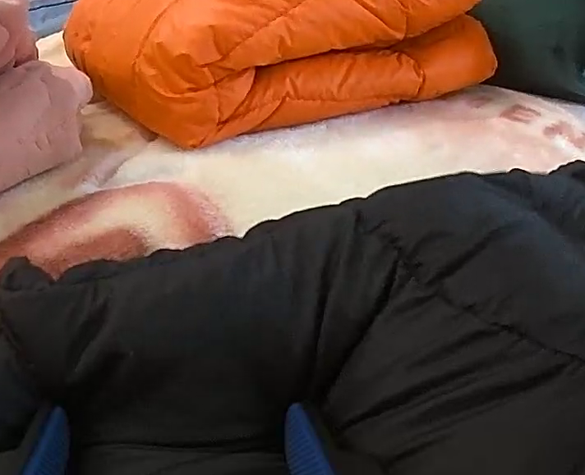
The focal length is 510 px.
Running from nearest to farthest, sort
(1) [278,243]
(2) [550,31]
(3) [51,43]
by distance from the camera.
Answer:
(1) [278,243]
(2) [550,31]
(3) [51,43]

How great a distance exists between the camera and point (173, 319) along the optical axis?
0.355 ft

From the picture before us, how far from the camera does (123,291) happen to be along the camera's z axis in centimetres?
10.9

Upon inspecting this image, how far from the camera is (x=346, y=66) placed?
0.860 ft

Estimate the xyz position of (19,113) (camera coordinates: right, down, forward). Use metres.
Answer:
(-0.127, -0.063, 0.213)

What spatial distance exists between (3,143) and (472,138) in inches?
9.37

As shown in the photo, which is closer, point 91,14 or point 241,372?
point 241,372

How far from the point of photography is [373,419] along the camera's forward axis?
4.28 inches

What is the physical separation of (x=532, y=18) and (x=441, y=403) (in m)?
0.284

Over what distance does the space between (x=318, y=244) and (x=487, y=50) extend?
23.9 centimetres

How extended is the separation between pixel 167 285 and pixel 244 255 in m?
0.020

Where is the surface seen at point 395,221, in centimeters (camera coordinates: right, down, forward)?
(2.7, -0.5, 13.3)

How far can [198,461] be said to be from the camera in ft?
0.352

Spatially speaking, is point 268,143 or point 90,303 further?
point 268,143

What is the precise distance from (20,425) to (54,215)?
13.3 centimetres

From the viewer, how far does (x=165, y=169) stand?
23.3cm

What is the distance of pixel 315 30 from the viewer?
0.792 feet

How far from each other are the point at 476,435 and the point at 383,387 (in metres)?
0.025

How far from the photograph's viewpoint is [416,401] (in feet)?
0.351

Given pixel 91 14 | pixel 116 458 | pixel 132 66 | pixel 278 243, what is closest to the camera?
pixel 116 458

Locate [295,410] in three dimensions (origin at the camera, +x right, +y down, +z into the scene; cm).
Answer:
(0.2, 3.9, 11.2)

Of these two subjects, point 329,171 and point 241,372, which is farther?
point 329,171

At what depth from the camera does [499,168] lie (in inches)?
9.45
